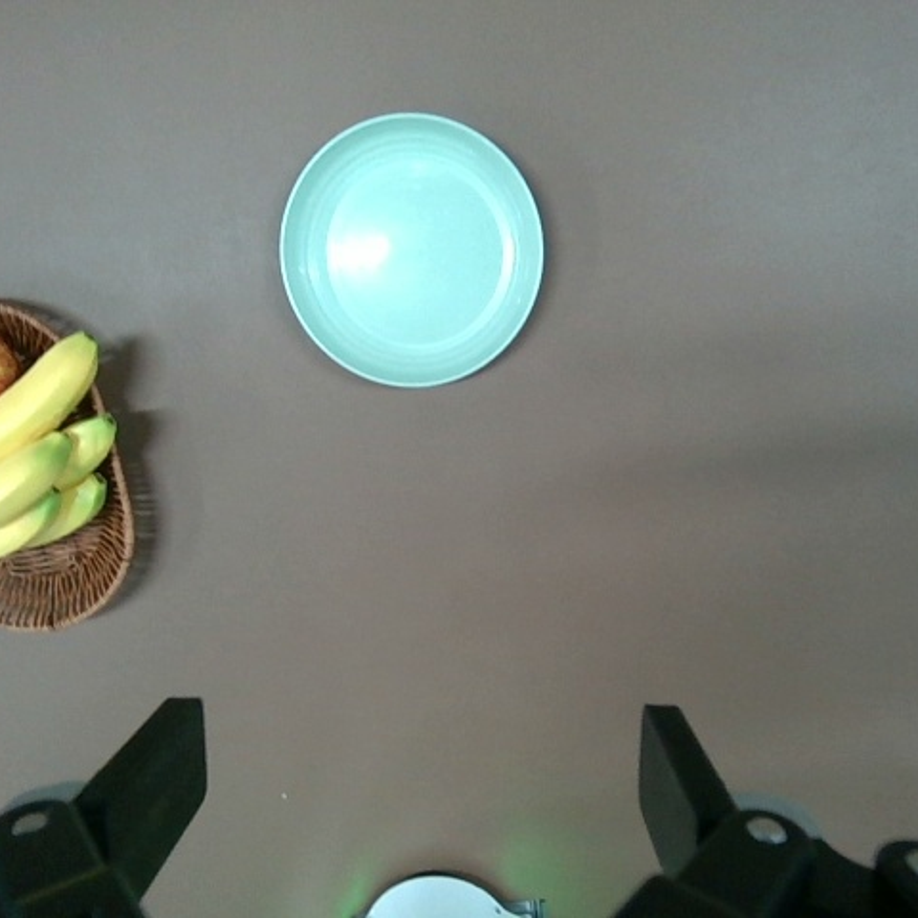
To fit around the pale green plate, the fingers should spread 199 millimetres.
The real-world distance between the pale green plate at column 412, row 249 and the wicker basket at column 33, row 584 is approximately 437 millimetres.
The wicker basket sits 642 millimetres from the camera.
